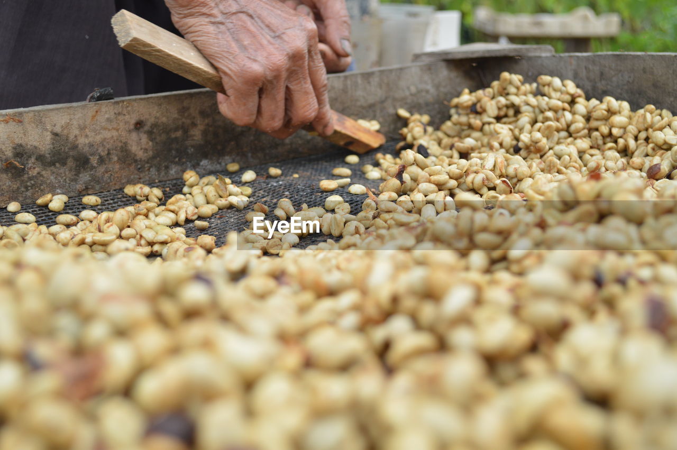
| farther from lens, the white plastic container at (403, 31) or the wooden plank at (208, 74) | the white plastic container |
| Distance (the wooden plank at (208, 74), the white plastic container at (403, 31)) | 0.629 m |
